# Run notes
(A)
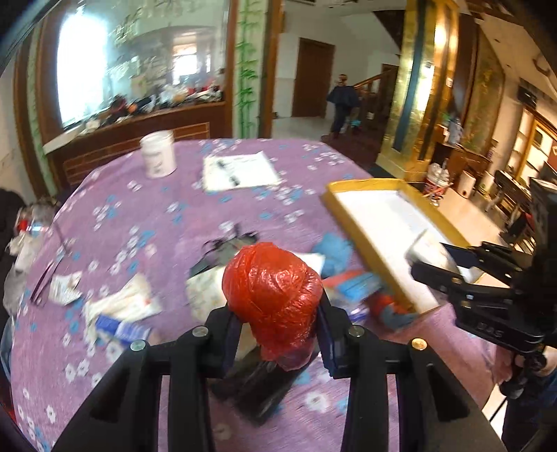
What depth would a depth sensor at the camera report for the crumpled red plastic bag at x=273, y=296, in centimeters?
8.5 centimeters

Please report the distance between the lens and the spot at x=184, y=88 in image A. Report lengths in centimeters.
94.4 centimeters

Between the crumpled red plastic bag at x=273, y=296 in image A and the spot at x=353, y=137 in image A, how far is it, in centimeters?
345.4 centimeters

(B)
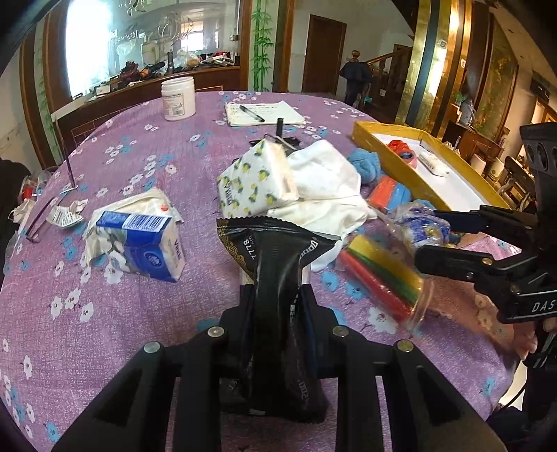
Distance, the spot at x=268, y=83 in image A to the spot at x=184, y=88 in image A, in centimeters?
50.8 centimeters

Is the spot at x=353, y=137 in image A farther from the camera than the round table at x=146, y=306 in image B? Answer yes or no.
Yes

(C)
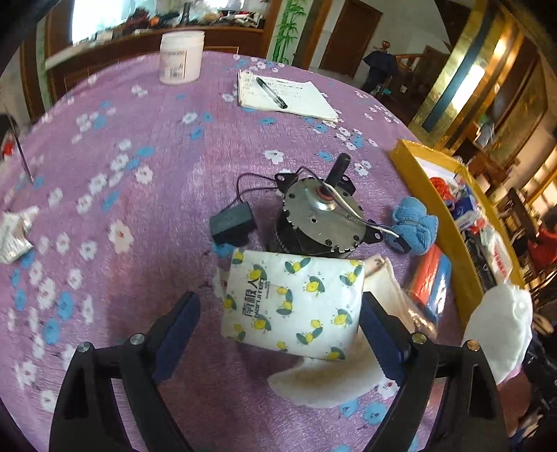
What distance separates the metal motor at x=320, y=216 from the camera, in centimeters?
12.5 centimeters

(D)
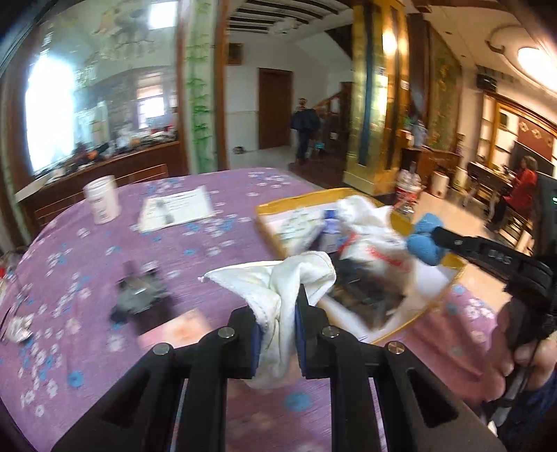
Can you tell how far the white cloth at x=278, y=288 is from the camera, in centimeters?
10.7 centimeters

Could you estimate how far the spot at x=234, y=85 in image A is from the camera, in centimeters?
97.8 centimeters

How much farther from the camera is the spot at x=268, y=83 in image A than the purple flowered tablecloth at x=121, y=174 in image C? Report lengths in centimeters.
90.8 centimeters

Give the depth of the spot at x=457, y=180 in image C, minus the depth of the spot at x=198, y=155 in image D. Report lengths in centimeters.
-94.0 centimeters

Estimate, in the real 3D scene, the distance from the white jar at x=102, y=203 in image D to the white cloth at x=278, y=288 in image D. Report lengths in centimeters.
54.4 centimeters

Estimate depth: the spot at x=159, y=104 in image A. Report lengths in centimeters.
95.2 centimeters

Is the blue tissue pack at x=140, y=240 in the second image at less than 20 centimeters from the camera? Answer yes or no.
Yes

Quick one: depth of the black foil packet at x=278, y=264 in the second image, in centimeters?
11.0 centimeters

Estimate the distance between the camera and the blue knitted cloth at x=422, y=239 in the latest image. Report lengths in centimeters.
19.3 centimeters

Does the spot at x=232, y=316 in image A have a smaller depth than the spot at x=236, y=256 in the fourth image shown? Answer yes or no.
Yes

